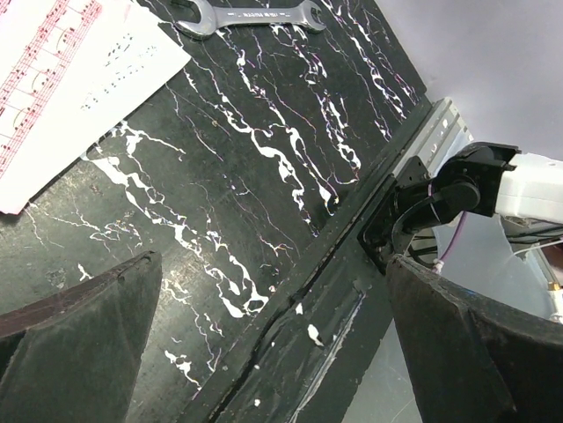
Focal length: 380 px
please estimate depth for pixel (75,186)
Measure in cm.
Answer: 28.6 centimeters
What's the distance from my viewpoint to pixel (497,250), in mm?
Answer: 690 millimeters
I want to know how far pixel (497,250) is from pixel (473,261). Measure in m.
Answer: 0.096 meters
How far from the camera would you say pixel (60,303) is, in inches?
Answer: 3.6 inches
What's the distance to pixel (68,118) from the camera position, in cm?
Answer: 28.8 centimeters
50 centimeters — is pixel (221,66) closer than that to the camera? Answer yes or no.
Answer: yes
